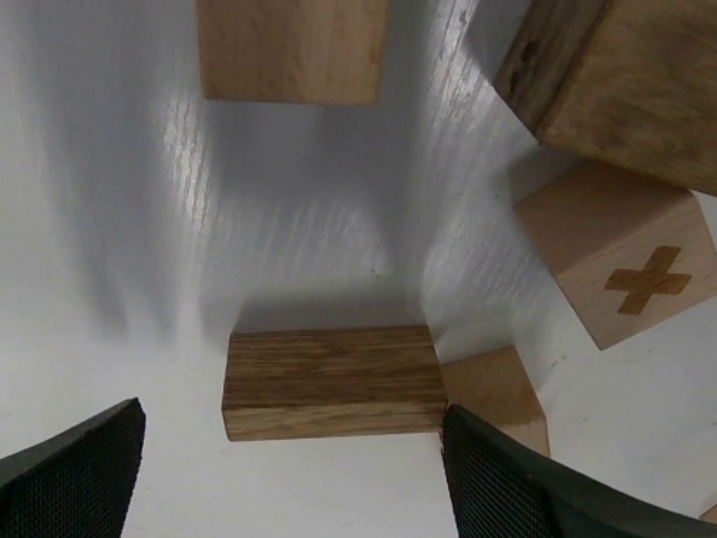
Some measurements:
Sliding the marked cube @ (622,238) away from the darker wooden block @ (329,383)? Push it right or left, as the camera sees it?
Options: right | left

right

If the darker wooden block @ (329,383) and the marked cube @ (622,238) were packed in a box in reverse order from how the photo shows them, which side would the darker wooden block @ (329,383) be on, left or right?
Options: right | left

right

